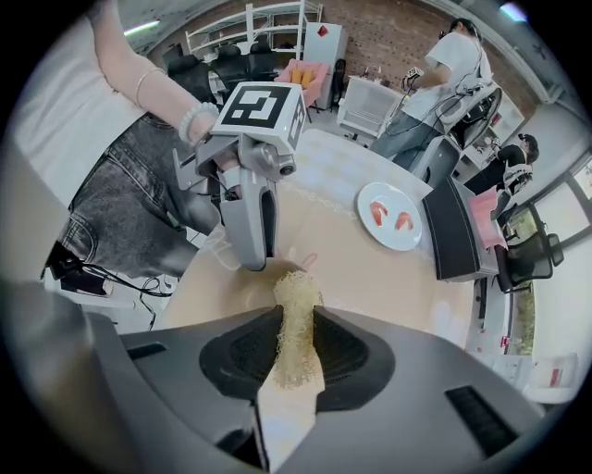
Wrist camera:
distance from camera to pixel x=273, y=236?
17 cm
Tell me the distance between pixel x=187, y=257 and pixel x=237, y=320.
43 cm
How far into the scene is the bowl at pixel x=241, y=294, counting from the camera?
19 cm
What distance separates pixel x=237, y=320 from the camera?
7 cm
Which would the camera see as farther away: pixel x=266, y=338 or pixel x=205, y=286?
pixel x=205, y=286
